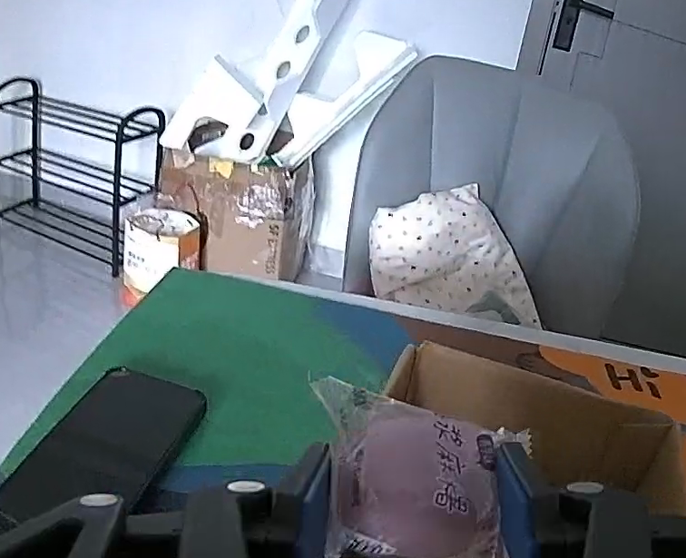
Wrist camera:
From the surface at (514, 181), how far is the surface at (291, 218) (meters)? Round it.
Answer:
0.91 meters
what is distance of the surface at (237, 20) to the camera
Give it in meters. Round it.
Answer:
1.97 meters
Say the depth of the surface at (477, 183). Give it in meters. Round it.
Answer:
1.13 meters
